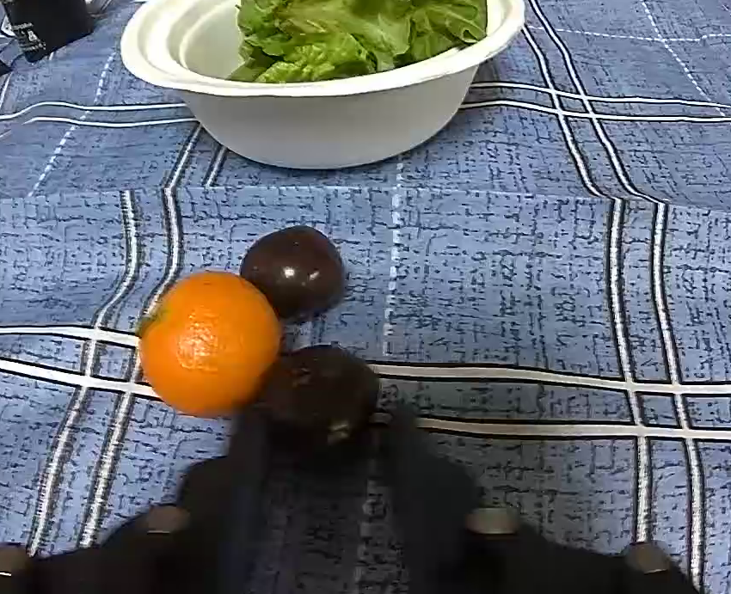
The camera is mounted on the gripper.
* **proximity winner point [327, 169] vs point [691, 391]:** point [691, 391]
* **farther target (the orange at pixel [210, 343], point [108, 284]):** point [108, 284]
* **front-most of point [179, 273], the dark fruit at pixel [320, 390]:** the dark fruit at pixel [320, 390]
* **the orange at pixel [210, 343]–the dark fruit at pixel [320, 390] distance:** 1.0 inches
* **point [300, 544] z-depth:** 4.4 inches
* **point [446, 109] observed depth:** 6.7 inches
